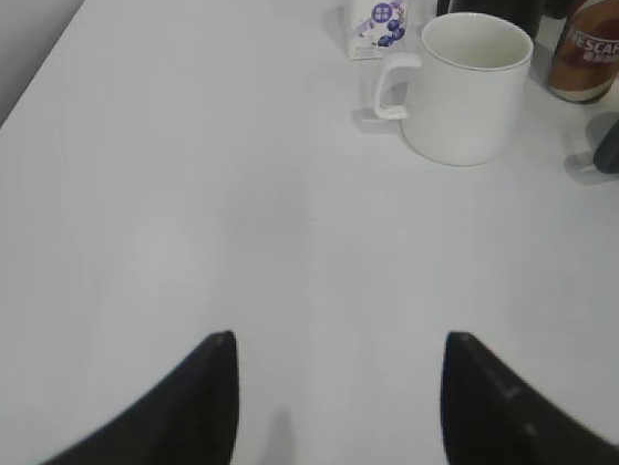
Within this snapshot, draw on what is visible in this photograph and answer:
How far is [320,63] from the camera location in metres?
0.529

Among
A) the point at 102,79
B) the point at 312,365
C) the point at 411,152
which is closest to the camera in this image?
the point at 312,365

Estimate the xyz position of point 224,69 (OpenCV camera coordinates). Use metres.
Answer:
(-0.081, -0.156, 0.521)

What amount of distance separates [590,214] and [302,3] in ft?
1.262

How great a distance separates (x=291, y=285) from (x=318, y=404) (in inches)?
3.24

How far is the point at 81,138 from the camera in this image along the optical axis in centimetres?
45.1

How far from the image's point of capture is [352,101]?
1.603 ft

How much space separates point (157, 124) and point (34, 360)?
0.220 metres

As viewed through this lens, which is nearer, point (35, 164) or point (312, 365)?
point (312, 365)

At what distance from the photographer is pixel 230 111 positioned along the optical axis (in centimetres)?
47.7

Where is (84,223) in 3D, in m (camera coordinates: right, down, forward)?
(-0.158, -0.007, 0.391)

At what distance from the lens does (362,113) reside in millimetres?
478

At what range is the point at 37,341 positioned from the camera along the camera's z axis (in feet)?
1.080

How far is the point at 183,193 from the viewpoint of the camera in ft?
1.348

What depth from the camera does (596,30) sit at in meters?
0.439

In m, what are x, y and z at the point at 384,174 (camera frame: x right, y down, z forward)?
(0.059, -0.046, 0.425)

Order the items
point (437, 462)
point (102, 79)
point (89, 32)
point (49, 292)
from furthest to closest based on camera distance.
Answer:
point (89, 32) → point (102, 79) → point (49, 292) → point (437, 462)

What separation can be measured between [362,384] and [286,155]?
203mm

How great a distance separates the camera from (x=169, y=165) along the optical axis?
43.1 cm

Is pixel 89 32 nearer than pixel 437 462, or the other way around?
pixel 437 462

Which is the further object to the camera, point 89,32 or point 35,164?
point 89,32

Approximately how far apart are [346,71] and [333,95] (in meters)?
0.042

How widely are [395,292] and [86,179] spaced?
247 millimetres
